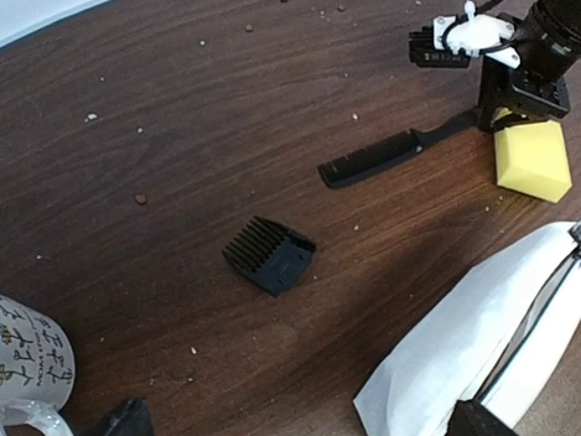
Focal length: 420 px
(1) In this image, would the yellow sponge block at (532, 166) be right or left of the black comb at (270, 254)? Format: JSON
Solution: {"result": "right"}
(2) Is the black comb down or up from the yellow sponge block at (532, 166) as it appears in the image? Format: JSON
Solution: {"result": "down"}
